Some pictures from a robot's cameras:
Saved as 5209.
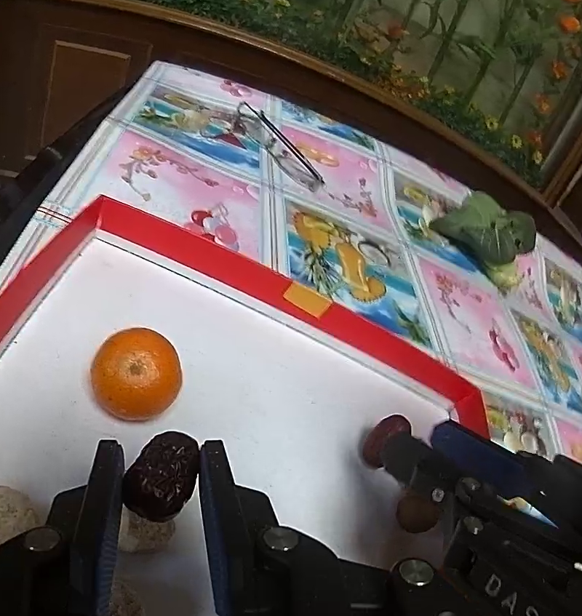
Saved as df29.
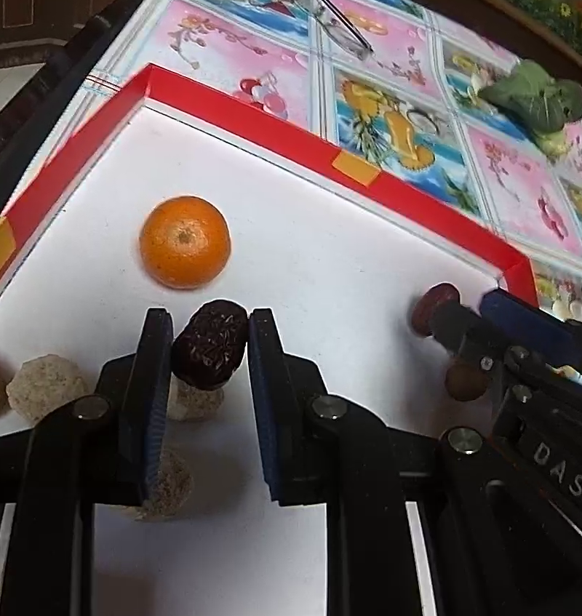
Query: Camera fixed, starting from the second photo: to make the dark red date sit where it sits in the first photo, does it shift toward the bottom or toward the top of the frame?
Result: toward the bottom
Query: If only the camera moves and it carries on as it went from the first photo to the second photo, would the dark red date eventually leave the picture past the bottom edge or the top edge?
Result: the top edge
